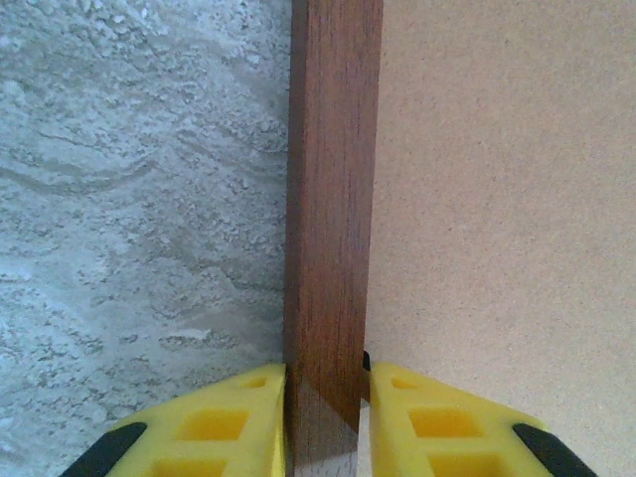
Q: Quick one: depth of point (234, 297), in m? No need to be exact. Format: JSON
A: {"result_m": 0.09}
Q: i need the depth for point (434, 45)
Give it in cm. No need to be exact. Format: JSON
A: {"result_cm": 9}
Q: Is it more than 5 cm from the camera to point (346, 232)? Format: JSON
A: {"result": true}
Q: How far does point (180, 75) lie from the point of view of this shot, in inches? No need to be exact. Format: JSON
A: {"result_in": 3}
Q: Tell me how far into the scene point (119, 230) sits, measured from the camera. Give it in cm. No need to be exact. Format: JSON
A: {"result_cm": 8}
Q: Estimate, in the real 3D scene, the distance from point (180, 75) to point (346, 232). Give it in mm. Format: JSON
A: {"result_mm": 47}
